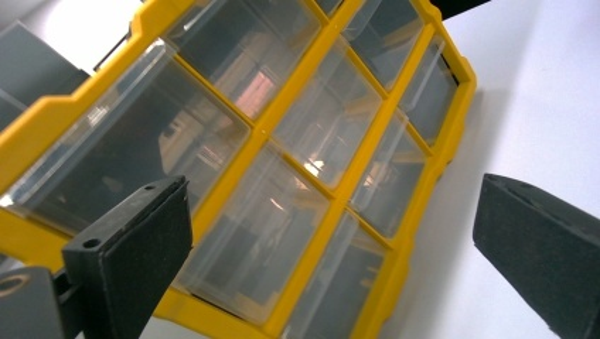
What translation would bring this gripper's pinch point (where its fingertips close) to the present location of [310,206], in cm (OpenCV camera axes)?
(-0.1, 2.4, 14.5)

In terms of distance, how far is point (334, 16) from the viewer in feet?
0.899

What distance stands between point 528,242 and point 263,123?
0.183 metres

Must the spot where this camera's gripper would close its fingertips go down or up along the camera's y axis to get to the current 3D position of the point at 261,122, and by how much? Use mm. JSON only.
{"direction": "up", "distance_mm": 43}

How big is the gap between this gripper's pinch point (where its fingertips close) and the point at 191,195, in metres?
0.120

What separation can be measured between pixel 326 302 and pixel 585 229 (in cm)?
23.4

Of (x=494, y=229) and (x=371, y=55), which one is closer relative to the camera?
(x=494, y=229)

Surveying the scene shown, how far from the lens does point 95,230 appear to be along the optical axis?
0.063 meters

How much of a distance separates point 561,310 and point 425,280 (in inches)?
9.79

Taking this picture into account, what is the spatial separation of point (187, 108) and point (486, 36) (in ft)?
1.540

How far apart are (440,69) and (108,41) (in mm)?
4061

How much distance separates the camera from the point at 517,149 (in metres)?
0.314

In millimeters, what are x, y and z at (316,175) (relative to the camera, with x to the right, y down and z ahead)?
(13, 5, 263)

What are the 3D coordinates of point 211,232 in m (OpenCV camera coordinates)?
(-0.059, 0.041, 0.202)

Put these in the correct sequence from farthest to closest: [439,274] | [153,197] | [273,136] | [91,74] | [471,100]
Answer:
1. [91,74]
2. [471,100]
3. [439,274]
4. [273,136]
5. [153,197]

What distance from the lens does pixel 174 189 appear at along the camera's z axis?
0.086 metres

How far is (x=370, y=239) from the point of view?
29.9 centimetres

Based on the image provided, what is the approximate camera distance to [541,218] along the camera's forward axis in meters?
0.071

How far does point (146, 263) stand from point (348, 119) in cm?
24.0

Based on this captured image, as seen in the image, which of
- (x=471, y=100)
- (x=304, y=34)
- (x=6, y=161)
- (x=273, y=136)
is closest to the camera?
(x=6, y=161)

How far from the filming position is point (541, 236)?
71 mm

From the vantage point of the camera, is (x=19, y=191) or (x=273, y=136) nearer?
(x=19, y=191)

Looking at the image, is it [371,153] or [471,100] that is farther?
[471,100]

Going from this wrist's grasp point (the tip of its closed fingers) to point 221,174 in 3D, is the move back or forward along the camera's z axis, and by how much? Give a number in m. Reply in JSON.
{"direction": "forward", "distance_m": 0.099}

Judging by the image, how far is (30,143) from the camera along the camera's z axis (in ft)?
0.487

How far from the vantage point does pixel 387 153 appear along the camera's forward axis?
0.980 ft

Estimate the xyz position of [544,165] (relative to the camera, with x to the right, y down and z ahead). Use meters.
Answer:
(0.227, -0.003, 0.285)
